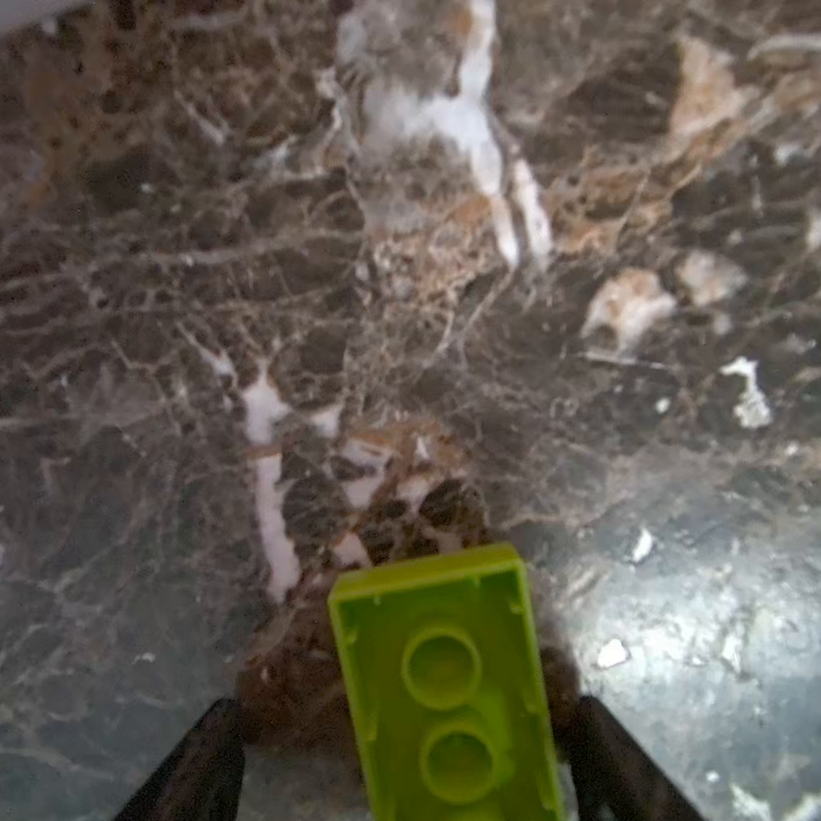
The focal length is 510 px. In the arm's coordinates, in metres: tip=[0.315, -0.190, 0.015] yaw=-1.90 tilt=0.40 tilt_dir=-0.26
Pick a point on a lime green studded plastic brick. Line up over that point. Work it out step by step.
Lime green studded plastic brick: pixel (432, 618)
Spot straight below the gripper: (395, 729)
Offset right in the picture ≈ 0.006 m
Offset up in the picture ≈ 0.023 m
Picture right, in the arm's axes = (cos(yaw), sin(yaw)) = (cos(-1.90), sin(-1.90)) = (-0.323, -0.946)
Picture up, in the arm's axes = (-sin(yaw), cos(yaw)) = (0.946, -0.323)
Move = offset right × picture right + offset up × picture up = 0.006 × (-0.323, -0.946) + 0.023 × (0.946, -0.323) = (0.020, -0.013) m
Goal = tip + move = (0.315, -0.190) + (0.020, -0.013) = (0.335, -0.203) m
Distance to move = √(0.020² + (-0.013)²) = 0.024 m
Lined up before moving (within 0.02 m)? 0.024 ≥ 0.02, so no
